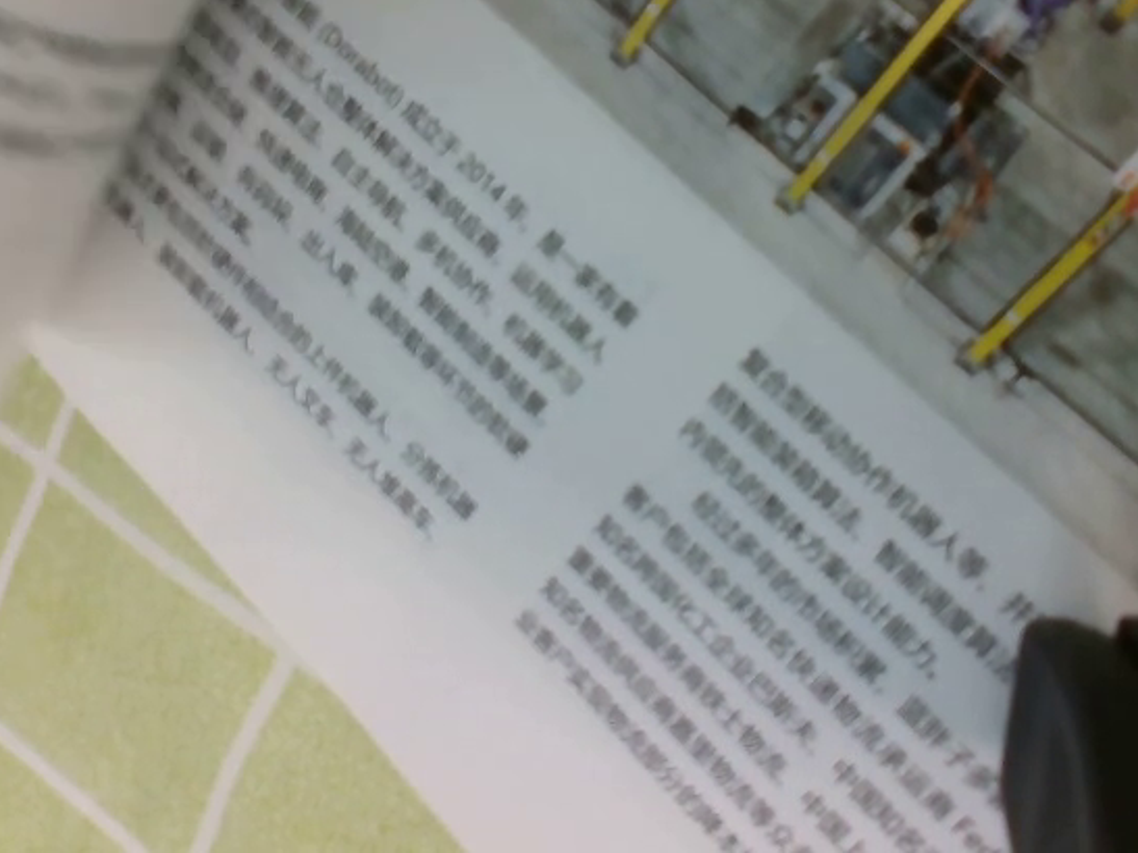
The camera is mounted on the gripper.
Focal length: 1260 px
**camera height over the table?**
13.6 centimeters

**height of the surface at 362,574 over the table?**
0.0 centimeters

